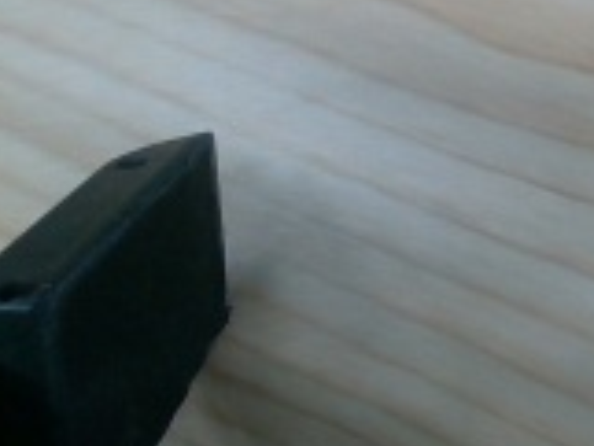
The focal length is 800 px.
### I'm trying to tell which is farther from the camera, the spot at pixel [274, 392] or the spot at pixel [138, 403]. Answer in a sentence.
In this photo, of the spot at pixel [274, 392] and the spot at pixel [138, 403], the more distant one is the spot at pixel [274, 392].

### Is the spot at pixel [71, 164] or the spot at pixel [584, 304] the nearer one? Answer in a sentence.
Of the spot at pixel [71, 164] and the spot at pixel [584, 304], the shallower in depth is the spot at pixel [584, 304].

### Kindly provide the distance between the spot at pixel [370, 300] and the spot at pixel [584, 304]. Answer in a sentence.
A straight line from the spot at pixel [370, 300] to the spot at pixel [584, 304] would be 0.027 m long.

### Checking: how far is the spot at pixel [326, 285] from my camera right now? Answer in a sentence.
The distance from the camera to the spot at pixel [326, 285] is 0.105 m.

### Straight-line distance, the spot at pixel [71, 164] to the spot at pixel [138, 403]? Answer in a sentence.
Taking depth into account, the spot at pixel [71, 164] and the spot at pixel [138, 403] are 0.051 m apart.

